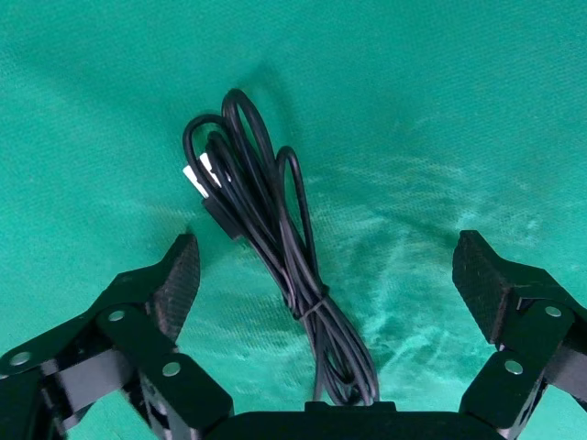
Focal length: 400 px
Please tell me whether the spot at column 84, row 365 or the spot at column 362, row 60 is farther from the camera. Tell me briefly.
It would be the spot at column 362, row 60.

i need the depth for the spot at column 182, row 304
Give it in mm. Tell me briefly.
The camera is 128 mm from the spot at column 182, row 304.

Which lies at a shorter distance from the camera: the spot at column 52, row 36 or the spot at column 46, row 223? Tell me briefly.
That would be the spot at column 52, row 36.

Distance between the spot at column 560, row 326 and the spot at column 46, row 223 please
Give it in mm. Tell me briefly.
Close to 162 mm.

